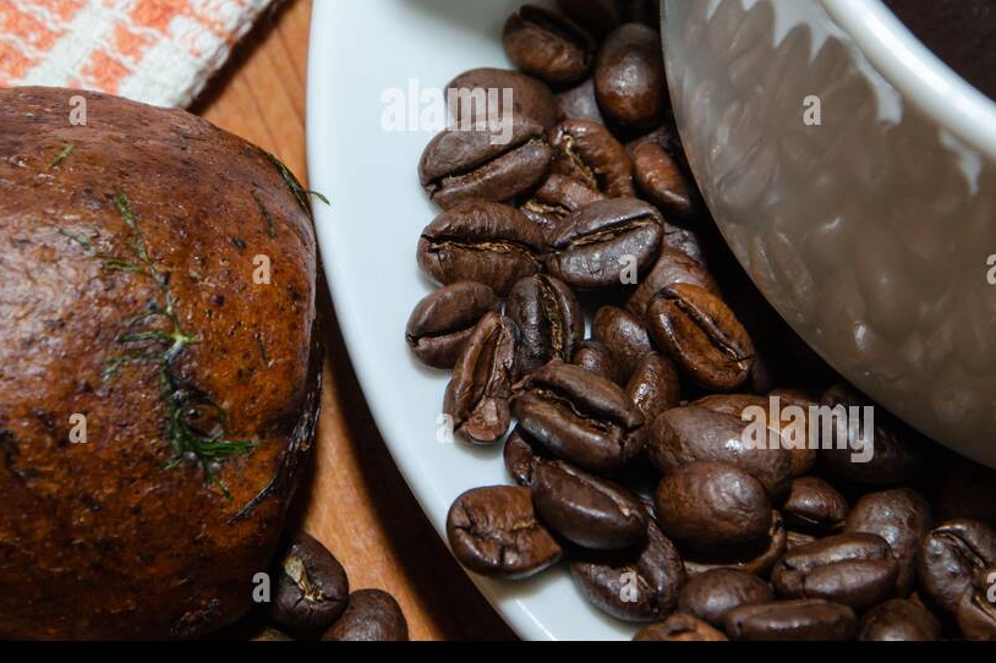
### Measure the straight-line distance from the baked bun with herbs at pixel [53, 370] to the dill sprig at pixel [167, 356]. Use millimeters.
10 mm

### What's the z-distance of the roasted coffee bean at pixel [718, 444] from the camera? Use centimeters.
22.7 cm

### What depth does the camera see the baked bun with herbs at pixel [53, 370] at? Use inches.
8.7 in

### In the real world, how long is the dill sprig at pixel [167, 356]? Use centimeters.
2.9 cm

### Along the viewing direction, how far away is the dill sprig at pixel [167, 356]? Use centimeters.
22.3 cm

